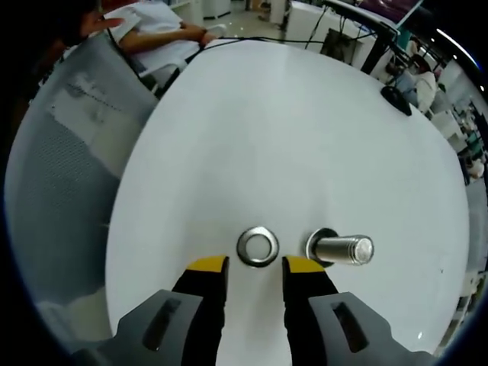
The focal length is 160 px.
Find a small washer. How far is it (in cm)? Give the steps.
Location: (260, 230)
Edges: (243, 262), (272, 232)
Size in the image = √((272 − 243)² + (262 − 232)²) = 42 px
Actual size ≈ 3.5 cm
Distance = focal length × actual size ÷ size in the image = 160 × 3.5 ÷ 42 = 13.3 cm
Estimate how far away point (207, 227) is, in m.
0.135
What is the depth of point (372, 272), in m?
0.122
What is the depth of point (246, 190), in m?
0.147
